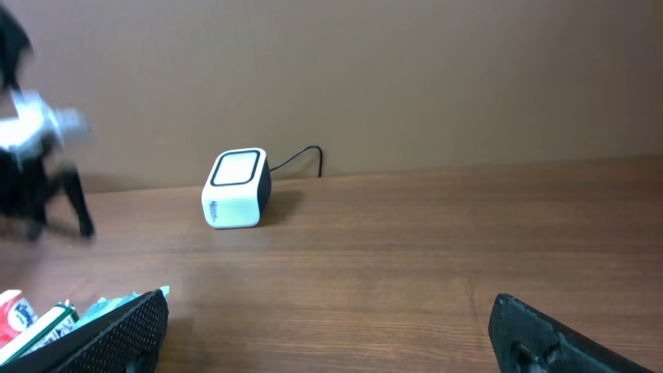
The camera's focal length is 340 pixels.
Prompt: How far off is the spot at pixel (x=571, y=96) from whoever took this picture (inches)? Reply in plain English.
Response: In this image, the depth of the spot at pixel (x=571, y=96) is roughly 20.6 inches.

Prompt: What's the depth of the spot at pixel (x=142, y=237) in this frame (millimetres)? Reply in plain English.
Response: The spot at pixel (x=142, y=237) sits 527 millimetres from the camera.

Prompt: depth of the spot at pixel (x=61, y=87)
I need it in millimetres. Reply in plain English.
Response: The depth of the spot at pixel (x=61, y=87) is 652 millimetres.

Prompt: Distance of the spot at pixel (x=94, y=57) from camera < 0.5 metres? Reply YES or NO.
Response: NO

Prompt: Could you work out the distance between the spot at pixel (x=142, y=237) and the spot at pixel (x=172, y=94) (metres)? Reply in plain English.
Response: As the crow flies, the spot at pixel (x=142, y=237) to the spot at pixel (x=172, y=94) is 0.270 metres.

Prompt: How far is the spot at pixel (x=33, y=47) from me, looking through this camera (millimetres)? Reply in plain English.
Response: The distance from the camera to the spot at pixel (x=33, y=47) is 623 millimetres.

